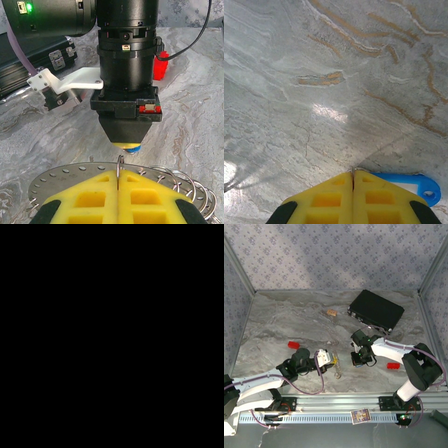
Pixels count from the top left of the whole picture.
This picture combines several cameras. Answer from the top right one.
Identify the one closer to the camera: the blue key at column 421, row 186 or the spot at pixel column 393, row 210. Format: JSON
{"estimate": "spot at pixel column 393, row 210"}
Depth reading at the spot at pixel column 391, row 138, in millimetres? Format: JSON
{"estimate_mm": 88}
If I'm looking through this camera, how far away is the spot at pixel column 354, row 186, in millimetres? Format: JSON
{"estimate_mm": 75}
